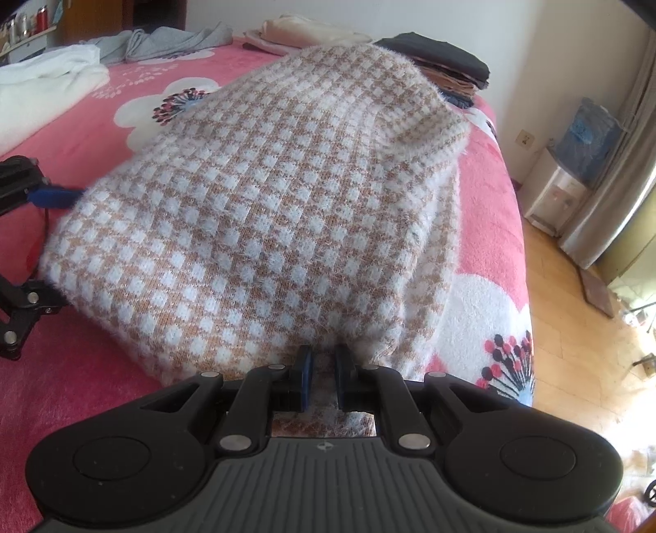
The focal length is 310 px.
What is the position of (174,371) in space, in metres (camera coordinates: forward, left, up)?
(0.114, 0.064, -0.037)

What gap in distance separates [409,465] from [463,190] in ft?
1.049

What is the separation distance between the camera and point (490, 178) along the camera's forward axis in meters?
0.350

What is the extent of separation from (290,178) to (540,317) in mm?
1130

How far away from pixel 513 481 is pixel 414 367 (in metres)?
0.091

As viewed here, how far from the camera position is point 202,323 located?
0.119 meters

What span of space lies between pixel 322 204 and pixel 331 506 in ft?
0.415

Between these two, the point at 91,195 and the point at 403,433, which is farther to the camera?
the point at 91,195

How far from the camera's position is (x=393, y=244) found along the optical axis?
141 millimetres

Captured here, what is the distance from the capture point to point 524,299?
0.234 metres

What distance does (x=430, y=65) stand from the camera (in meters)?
0.513

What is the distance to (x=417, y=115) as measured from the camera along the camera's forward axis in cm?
18.3

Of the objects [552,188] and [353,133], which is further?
[552,188]

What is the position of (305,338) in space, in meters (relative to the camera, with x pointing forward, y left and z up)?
(0.133, 0.009, -0.025)

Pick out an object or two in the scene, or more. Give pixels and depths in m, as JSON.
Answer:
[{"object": "sweater", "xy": [263, 213], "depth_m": 0.134}, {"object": "floor", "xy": [573, 328], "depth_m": 0.919}]

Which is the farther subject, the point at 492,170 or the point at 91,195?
the point at 492,170

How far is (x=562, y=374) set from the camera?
30.82 inches

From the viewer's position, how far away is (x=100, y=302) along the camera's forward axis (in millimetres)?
104
